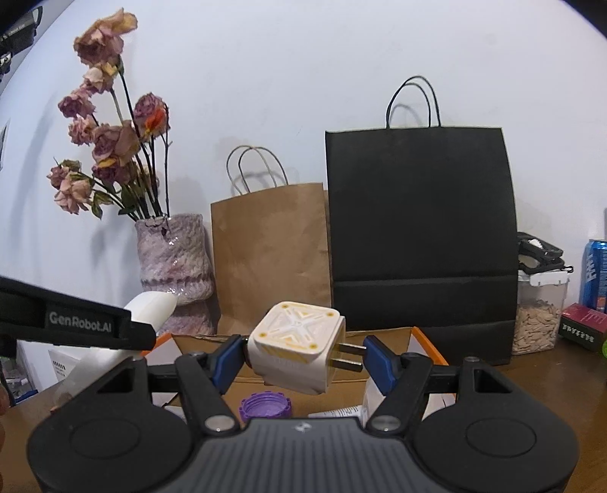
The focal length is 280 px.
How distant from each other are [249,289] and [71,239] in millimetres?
680

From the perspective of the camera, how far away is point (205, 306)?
1.607ft

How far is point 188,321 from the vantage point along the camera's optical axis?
1.468ft

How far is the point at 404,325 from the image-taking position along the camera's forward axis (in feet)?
1.129

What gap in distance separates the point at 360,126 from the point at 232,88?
0.269 meters

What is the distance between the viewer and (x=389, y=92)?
1.313 feet

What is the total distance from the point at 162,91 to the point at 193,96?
0.109 metres

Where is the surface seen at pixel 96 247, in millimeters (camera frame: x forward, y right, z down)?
(617, -568, -75)

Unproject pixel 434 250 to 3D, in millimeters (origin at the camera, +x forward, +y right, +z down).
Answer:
(325, 162, -30)

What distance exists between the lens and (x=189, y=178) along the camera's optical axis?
20.14 inches

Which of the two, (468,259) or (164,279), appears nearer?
(468,259)

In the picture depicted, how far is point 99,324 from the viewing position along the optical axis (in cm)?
9.5

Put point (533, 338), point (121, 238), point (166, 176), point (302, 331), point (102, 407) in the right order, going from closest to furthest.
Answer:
1. point (102, 407)
2. point (302, 331)
3. point (533, 338)
4. point (166, 176)
5. point (121, 238)

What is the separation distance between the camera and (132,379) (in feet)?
0.234

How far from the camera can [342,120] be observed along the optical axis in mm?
428

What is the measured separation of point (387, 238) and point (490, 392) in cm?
28.5

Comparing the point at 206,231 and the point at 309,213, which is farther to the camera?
the point at 206,231

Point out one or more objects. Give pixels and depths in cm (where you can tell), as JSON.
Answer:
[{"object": "purple cap", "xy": [266, 408], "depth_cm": 26.3}, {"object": "blue can", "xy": [596, 277]}, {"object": "red box", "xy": [584, 326]}, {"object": "seed jar", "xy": [539, 303], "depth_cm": 30.8}]
